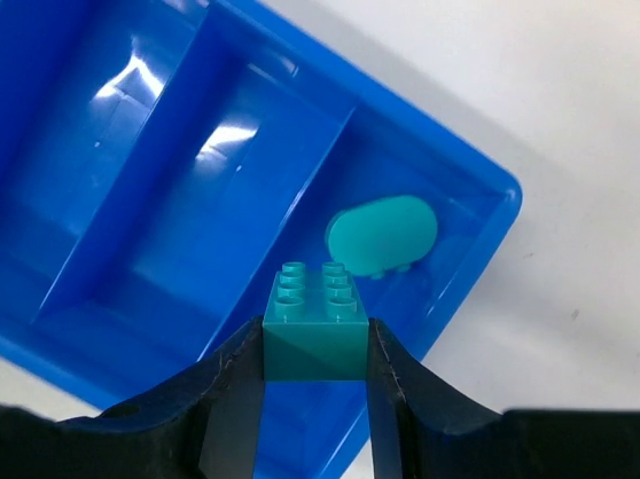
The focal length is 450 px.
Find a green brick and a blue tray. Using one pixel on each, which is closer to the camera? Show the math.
Green brick: pixel (317, 323), depth: about 13.1 cm
Blue tray: pixel (158, 151), depth: about 25.1 cm
Comparison: 13.1 < 25.1
Closer: green brick
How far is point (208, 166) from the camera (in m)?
0.278
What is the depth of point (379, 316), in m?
0.284
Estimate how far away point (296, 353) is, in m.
0.133
